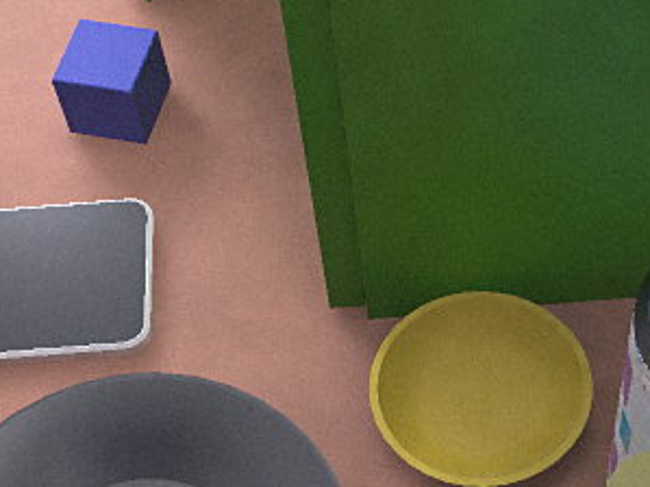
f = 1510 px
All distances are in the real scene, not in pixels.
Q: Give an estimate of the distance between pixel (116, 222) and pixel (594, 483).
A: It's about 218 mm.
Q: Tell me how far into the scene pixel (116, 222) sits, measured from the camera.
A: Somewhere near 613 mm.
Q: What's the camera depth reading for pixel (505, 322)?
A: Pixel (505, 322) sits about 568 mm away.
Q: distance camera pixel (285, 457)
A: I'd estimate 535 mm.
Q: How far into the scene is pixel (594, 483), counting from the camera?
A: 538 mm from the camera.
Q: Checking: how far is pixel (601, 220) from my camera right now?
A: That's 537 mm.
